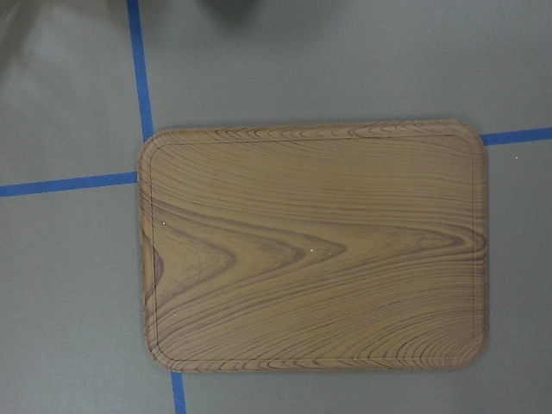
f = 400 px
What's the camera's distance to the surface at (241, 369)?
Close to 36 cm.

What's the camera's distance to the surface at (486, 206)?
Close to 35 cm.

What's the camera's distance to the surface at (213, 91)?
Close to 36 cm.

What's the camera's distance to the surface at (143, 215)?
Close to 35 cm.

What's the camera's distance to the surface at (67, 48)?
Close to 36 cm.

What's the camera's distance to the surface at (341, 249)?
Close to 35 cm.

